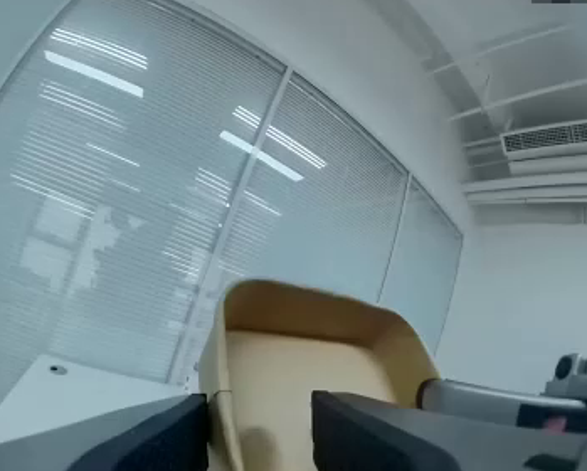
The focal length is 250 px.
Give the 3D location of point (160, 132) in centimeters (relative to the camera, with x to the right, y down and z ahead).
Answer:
(-50.6, -42.4, 89.6)

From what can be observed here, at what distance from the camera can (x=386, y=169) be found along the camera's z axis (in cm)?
161.8

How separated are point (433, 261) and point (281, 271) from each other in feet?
4.480

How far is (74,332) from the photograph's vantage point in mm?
676

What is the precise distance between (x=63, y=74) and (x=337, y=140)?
1316mm

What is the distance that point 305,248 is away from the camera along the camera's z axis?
1.253 meters

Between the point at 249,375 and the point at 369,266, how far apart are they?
1.465m

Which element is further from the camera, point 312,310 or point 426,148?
point 426,148

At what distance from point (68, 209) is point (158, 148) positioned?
0.410m

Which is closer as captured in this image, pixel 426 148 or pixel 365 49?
pixel 365 49

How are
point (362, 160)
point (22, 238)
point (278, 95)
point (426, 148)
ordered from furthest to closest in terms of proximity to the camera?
point (426, 148), point (362, 160), point (278, 95), point (22, 238)

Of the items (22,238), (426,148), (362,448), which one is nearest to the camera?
(362,448)

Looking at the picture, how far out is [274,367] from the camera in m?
0.125

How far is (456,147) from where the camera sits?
219.9 cm

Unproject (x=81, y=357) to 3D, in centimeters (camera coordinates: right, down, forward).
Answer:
(-78.3, 44.0, 67.6)

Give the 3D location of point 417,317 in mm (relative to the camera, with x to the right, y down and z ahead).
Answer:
(953, 588, 1793)

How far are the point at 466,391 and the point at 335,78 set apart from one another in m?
1.602

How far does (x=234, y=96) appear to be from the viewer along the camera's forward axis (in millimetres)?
1077

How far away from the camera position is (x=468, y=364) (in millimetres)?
1801

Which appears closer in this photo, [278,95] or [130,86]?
[130,86]

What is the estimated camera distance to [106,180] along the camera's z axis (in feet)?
2.559

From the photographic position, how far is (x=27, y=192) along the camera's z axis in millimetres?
608

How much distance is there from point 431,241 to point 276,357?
2.074 m
